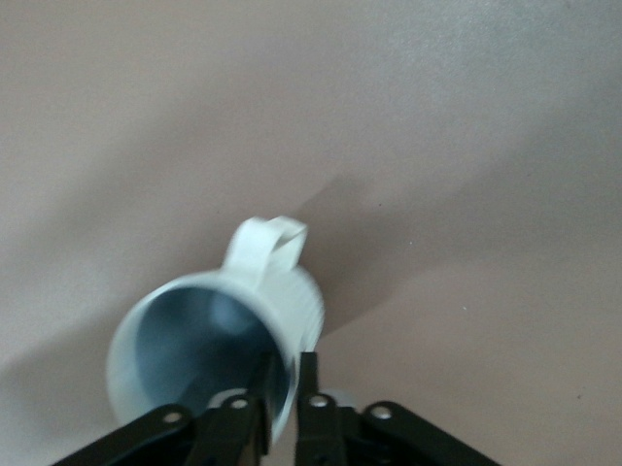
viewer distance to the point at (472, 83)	0.230 meters
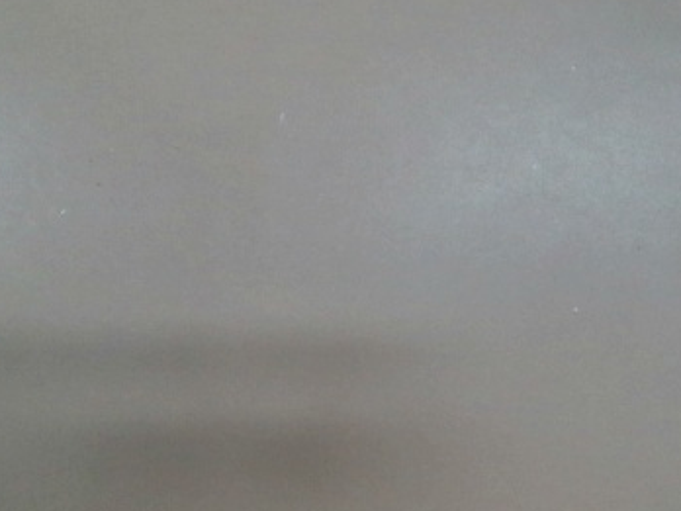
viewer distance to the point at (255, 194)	0.590 meters
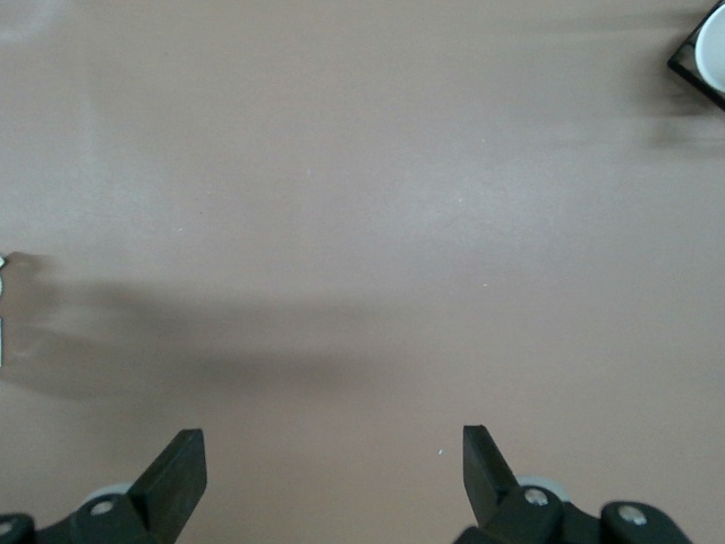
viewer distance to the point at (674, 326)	0.541 meters
